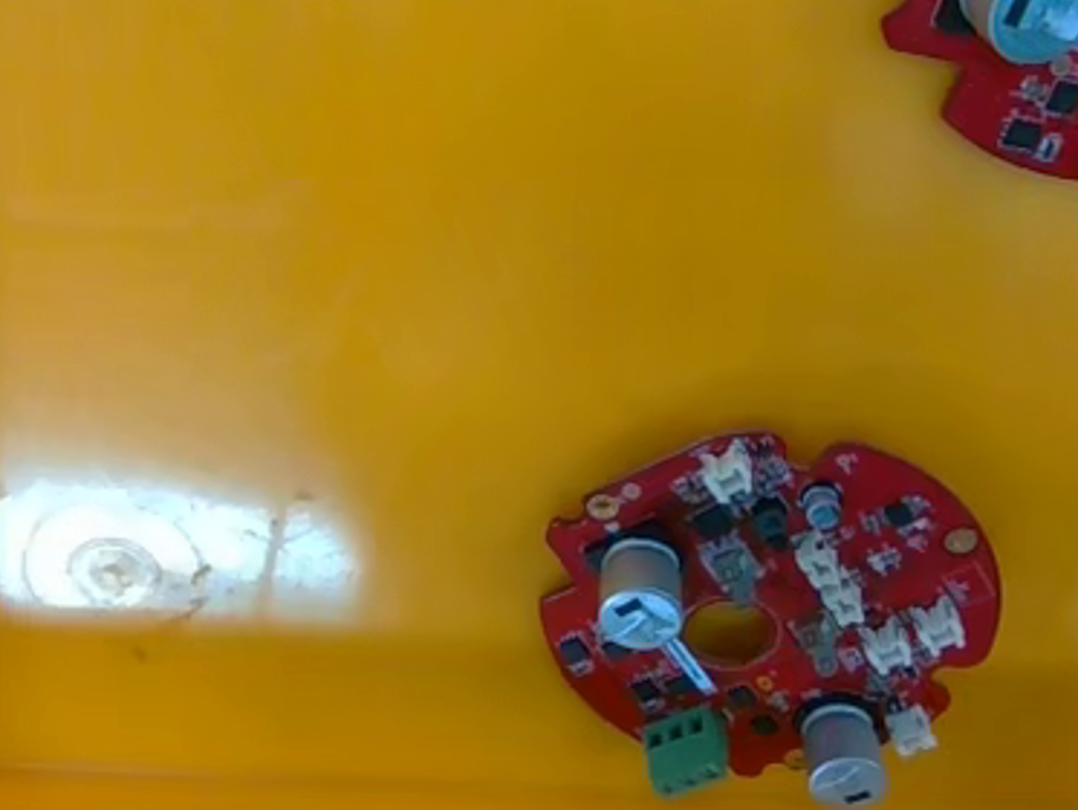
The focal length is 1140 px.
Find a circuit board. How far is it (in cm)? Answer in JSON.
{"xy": [874, 580], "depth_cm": 22.5}
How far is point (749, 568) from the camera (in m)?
0.223
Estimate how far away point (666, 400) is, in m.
0.220
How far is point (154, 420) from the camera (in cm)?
22.0
